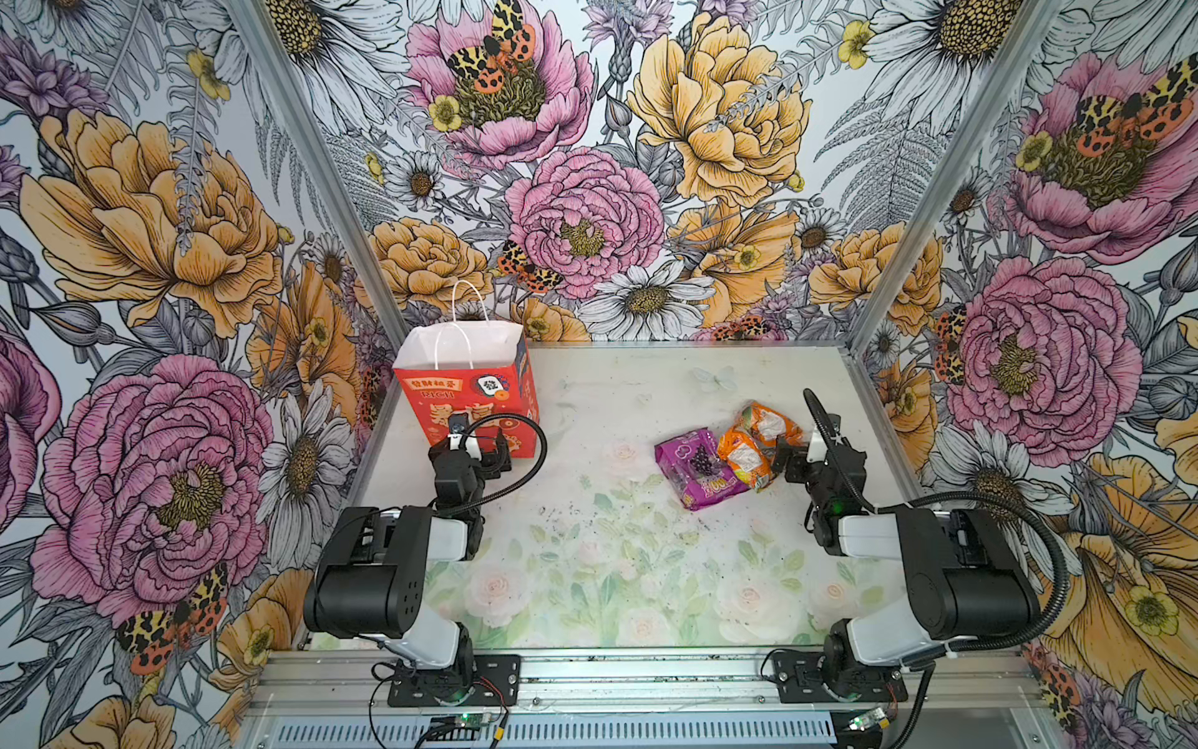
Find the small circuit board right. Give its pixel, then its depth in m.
(860, 722), 0.725 m
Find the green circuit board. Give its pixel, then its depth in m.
(465, 720), 0.720 m
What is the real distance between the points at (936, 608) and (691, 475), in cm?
49.7
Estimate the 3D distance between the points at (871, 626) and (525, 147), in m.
0.957
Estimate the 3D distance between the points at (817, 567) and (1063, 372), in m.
0.495
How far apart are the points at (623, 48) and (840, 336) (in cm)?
87.7
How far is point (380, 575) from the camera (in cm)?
46.9
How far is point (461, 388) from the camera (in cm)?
84.8
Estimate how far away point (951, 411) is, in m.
0.945
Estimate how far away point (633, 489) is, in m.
0.973
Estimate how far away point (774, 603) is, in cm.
84.2
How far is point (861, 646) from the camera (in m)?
0.643
